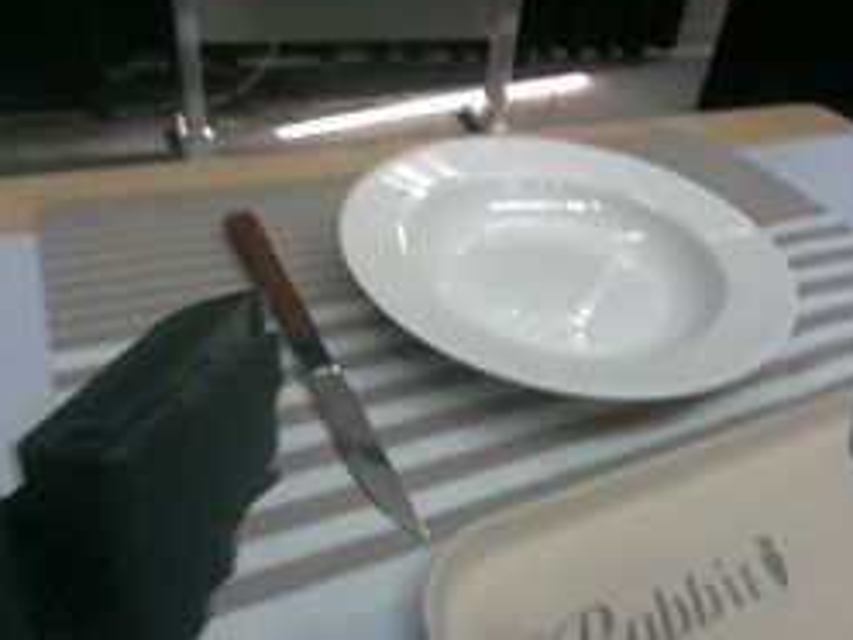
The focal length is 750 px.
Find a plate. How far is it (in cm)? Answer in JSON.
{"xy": [572, 266], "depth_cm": 38.6}
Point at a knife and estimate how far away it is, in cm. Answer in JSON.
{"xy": [355, 438], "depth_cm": 28.1}
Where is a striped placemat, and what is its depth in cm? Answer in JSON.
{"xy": [497, 442], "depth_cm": 29.2}
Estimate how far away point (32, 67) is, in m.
1.525
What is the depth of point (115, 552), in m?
0.063
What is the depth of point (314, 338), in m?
0.316
